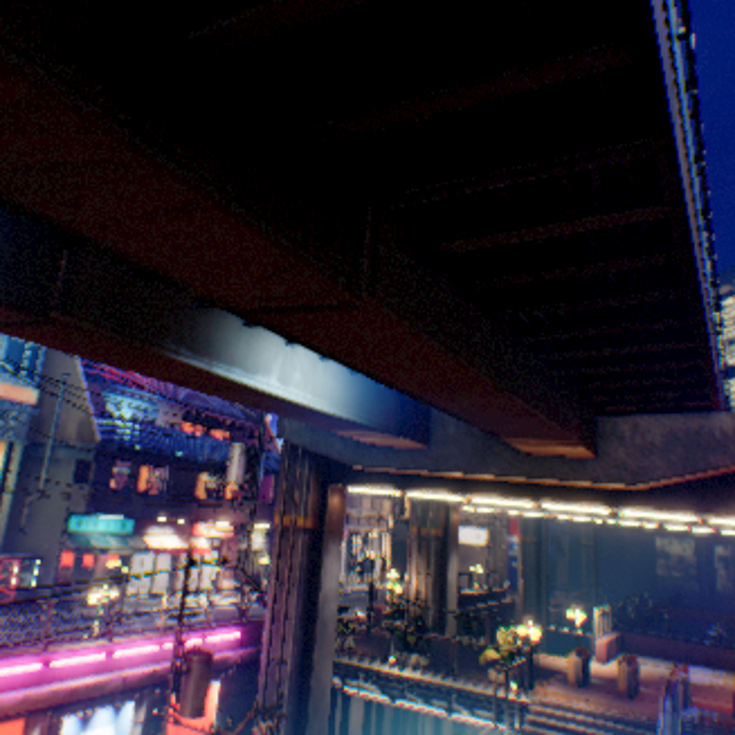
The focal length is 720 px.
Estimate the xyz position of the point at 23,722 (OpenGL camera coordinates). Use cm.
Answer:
(-885, -884, -1902)

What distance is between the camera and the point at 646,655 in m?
39.2

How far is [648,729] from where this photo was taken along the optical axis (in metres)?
25.1

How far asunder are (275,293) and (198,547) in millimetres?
35479

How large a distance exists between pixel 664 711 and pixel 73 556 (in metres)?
24.8

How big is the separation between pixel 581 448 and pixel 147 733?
15.8m

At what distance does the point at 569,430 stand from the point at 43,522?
25840 mm

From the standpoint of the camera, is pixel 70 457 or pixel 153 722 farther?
pixel 70 457

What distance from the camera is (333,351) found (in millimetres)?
11672

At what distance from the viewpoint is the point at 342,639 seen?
30668 millimetres

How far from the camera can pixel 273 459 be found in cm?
4880

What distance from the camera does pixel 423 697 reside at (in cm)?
3052

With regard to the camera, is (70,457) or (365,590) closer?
(70,457)

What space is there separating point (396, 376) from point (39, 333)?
252 inches

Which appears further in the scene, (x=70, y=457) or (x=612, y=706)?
(x=70, y=457)

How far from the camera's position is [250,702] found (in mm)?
28510

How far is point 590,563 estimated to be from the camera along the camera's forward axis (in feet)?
271

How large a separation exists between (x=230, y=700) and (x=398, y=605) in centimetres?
1571

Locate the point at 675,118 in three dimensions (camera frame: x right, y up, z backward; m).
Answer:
(3.45, 2.88, -8.14)

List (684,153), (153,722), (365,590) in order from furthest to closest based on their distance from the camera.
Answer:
(365,590) → (153,722) → (684,153)

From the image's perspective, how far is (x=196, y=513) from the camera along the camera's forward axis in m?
40.7

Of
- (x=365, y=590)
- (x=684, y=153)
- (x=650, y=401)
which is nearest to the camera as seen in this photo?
(x=684, y=153)

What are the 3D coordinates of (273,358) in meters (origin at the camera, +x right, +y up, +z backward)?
(-2.28, 0.33, -16.79)
